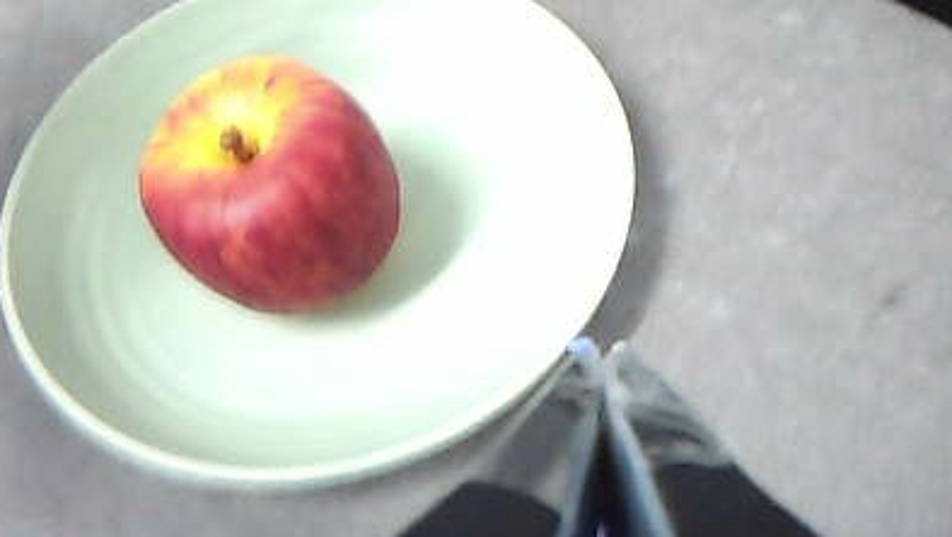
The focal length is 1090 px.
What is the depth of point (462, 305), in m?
0.35
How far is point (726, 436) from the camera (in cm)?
32.6
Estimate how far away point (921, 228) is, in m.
0.37
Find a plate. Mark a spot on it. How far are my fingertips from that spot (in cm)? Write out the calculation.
Where the fingertips would meet: at (603, 381), depth: about 13.4 cm
Plate: at (491, 151), depth: about 38.9 cm
Forward = object depth - fingertip depth = 38.9 - 13.4 = 25.5 cm
Right of the fingertips: about -4.0 cm
Down from the fingertips: about -3.3 cm
Distance = sqrt(forward^2 + right^2 + down^2) = sqrt(25.5^2 + (-4.0)^2 + (-3.3)^2) = 26.0 cm
